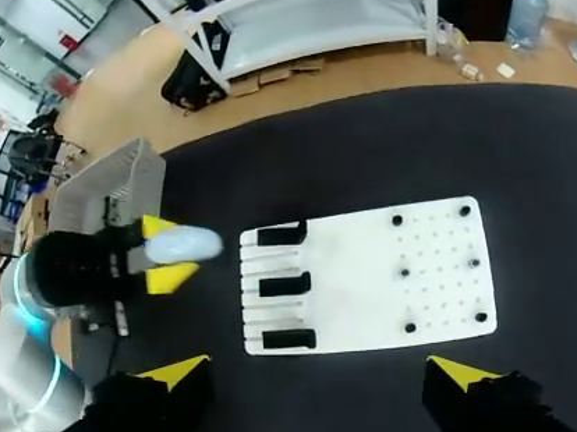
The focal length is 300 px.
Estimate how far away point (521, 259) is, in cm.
29.1
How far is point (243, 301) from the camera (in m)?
0.358
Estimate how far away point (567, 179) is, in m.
0.287
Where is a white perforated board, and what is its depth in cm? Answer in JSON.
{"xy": [361, 304], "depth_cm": 32.3}
